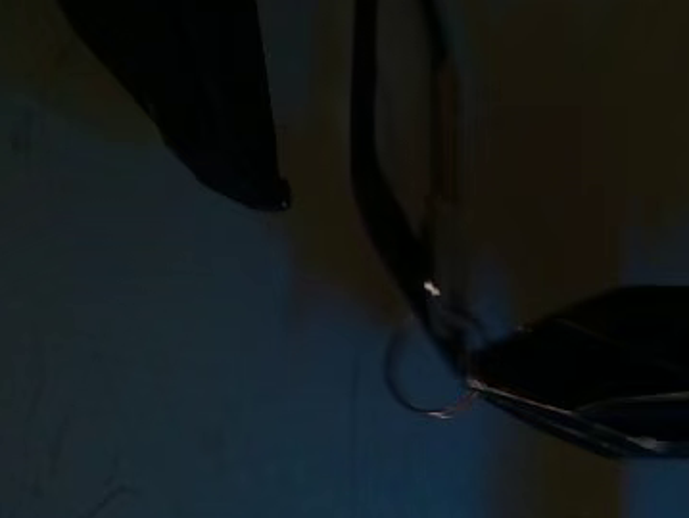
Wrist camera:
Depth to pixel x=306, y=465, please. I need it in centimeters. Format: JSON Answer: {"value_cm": 15.5}
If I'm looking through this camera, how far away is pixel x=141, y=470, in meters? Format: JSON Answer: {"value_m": 0.136}
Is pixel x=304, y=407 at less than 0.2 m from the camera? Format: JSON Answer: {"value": true}
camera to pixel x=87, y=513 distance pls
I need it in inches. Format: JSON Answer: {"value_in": 5.0}
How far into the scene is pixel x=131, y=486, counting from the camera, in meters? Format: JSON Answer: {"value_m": 0.135}
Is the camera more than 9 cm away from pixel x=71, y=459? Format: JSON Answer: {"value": true}
